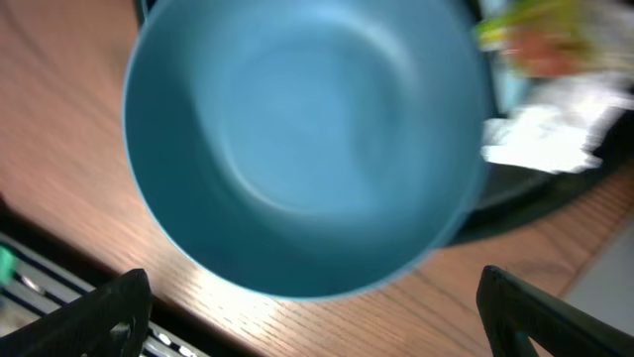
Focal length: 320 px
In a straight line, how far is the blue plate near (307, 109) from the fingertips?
15.4 cm
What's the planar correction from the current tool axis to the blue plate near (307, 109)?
0.5 cm left / 2.0 cm up
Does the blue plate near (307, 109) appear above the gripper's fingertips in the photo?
yes
